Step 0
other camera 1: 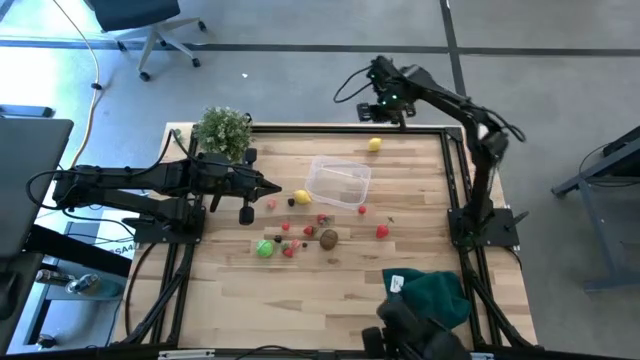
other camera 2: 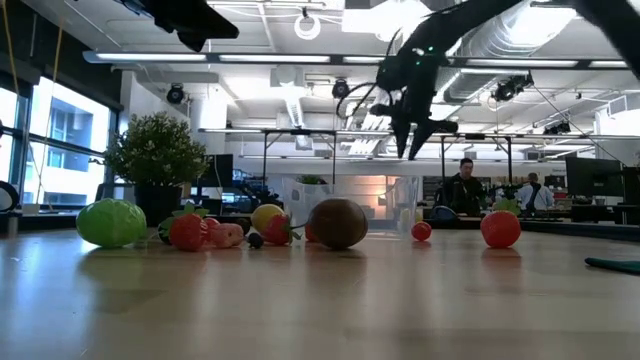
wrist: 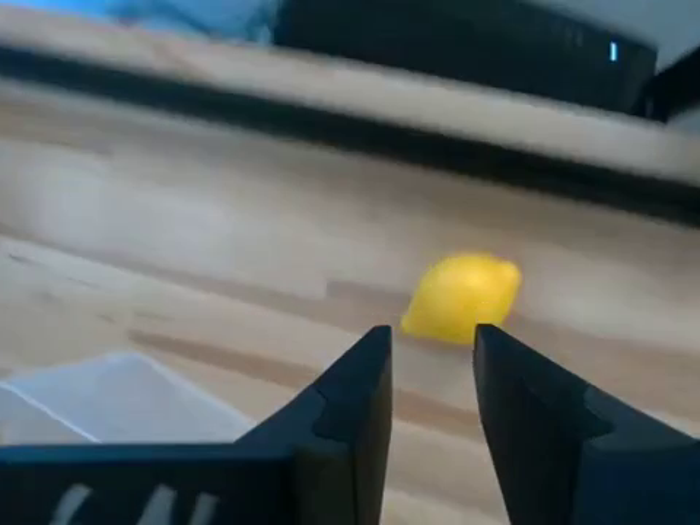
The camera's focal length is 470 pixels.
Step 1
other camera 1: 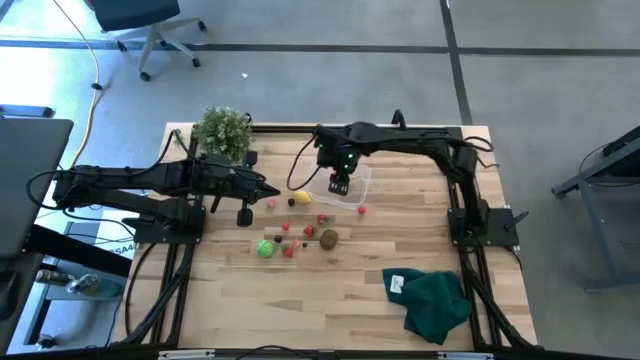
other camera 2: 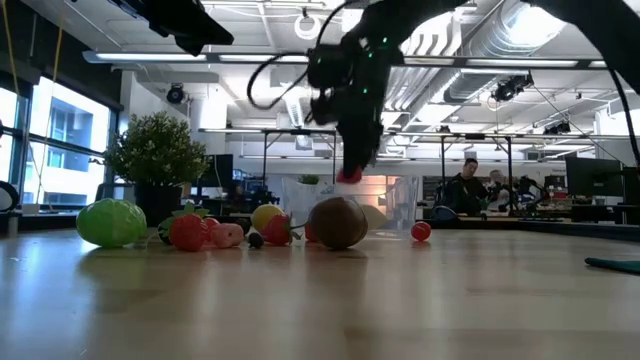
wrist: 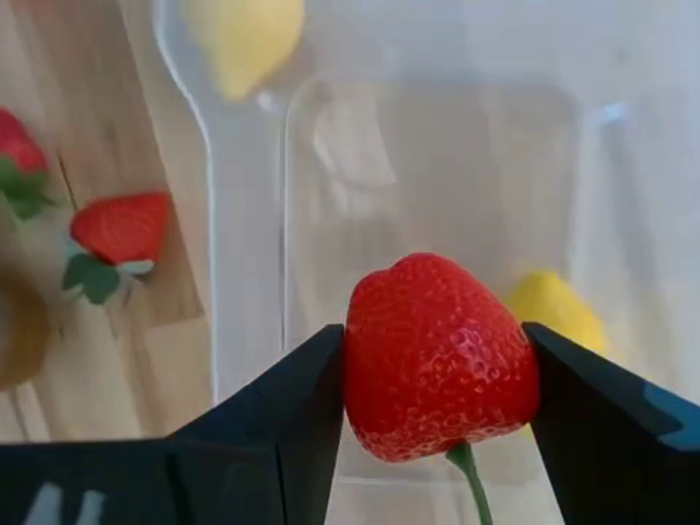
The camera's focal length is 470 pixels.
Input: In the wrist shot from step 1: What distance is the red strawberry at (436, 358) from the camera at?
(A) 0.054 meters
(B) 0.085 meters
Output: (B) 0.085 meters
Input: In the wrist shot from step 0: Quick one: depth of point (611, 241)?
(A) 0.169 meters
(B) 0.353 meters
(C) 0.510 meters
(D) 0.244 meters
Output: (D) 0.244 meters
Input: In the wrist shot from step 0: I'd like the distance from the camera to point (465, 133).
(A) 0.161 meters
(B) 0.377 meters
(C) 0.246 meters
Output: (C) 0.246 meters
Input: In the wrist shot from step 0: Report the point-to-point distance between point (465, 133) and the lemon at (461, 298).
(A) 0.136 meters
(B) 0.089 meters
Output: (B) 0.089 meters
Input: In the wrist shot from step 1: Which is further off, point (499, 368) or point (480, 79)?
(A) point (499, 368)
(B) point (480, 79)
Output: (B) point (480, 79)
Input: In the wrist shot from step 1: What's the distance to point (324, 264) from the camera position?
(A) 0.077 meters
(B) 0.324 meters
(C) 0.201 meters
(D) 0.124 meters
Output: (C) 0.201 meters
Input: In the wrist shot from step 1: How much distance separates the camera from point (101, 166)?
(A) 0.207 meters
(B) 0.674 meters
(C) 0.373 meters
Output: (A) 0.207 meters
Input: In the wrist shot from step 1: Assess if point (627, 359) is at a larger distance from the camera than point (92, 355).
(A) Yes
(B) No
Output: (B) No
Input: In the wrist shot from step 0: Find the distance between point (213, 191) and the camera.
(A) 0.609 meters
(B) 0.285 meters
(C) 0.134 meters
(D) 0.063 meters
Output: (B) 0.285 meters
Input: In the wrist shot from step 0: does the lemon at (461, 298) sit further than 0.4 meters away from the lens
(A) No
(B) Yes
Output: (A) No
